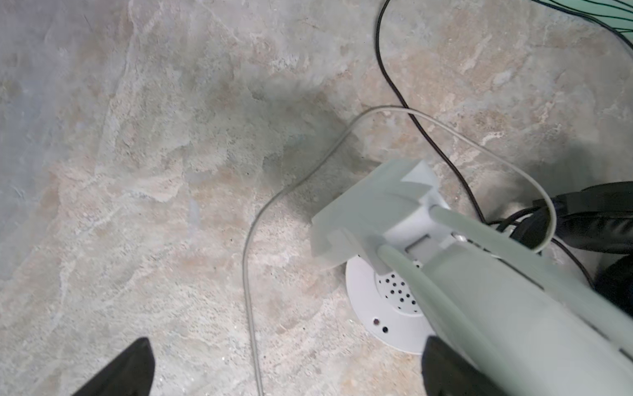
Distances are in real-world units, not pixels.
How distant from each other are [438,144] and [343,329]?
0.210 meters

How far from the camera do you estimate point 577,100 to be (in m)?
0.398

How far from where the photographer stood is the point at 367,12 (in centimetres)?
32.6

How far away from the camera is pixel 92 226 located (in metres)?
0.211

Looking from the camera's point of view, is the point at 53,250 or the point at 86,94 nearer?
the point at 53,250

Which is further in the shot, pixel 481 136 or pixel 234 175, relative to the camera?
pixel 481 136

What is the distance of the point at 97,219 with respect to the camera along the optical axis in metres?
0.213

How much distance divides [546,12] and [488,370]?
0.512 metres

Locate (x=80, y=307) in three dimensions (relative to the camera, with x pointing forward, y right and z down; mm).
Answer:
(201, -185, 80)

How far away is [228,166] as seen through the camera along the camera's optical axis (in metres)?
0.252

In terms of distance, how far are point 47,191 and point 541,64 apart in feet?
1.858

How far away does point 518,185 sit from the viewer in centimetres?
34.6

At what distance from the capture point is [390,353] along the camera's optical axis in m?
0.269

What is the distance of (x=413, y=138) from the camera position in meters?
0.316

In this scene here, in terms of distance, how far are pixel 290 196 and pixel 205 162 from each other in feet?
0.275

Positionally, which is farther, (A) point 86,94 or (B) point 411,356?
(B) point 411,356

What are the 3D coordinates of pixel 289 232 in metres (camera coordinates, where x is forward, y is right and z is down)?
(0.259, -0.026, 0.030)
